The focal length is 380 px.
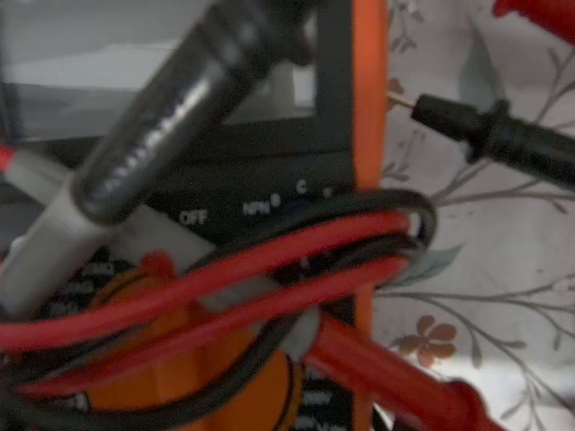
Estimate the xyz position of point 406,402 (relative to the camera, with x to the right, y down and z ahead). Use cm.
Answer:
(1.9, 3.0, 7.0)

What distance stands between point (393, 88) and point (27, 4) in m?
0.09

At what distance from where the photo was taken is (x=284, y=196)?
6.5cm

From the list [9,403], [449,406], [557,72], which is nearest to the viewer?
[9,403]

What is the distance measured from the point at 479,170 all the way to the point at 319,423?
0.08 meters

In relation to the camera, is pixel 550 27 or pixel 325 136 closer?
pixel 325 136

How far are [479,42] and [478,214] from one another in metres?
0.04

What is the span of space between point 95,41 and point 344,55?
0.145 feet

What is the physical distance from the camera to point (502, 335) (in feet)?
0.43

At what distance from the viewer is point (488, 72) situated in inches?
4.47

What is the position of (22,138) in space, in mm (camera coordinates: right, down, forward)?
(-50, -14, 64)

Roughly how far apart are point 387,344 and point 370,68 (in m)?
0.09

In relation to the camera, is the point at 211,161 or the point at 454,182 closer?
the point at 211,161

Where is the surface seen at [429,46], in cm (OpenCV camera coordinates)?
(3.7, -4.3, 11.0)

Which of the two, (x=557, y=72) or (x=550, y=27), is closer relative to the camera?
(x=550, y=27)

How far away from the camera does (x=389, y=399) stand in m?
0.07

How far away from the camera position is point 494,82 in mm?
114

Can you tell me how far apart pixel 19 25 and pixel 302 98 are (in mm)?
53

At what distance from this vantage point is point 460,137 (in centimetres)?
8.4

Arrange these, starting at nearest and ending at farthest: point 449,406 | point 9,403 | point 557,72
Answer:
1. point 9,403
2. point 449,406
3. point 557,72

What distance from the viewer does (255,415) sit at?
0.250ft

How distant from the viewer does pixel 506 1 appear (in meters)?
0.09

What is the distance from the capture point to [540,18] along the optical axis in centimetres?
9.0
